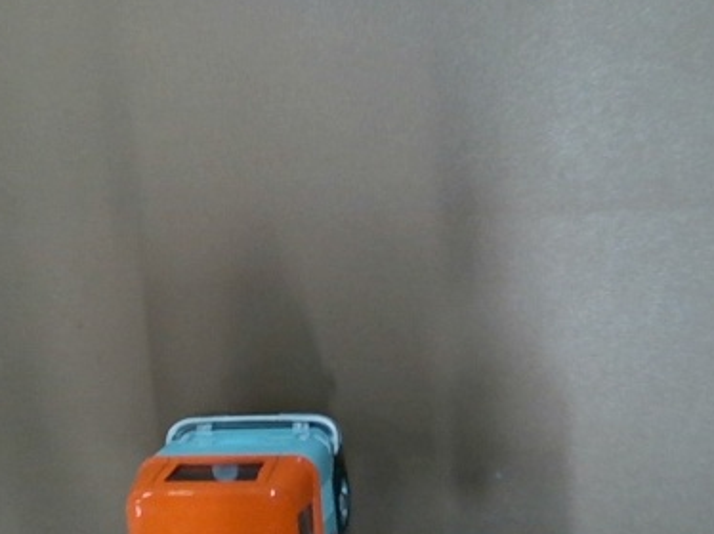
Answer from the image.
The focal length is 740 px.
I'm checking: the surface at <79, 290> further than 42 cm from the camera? nope
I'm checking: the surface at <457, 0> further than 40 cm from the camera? nope
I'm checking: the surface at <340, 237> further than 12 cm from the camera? yep
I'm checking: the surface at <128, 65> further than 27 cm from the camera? nope
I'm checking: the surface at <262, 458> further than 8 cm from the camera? yep
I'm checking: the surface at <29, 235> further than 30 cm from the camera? nope
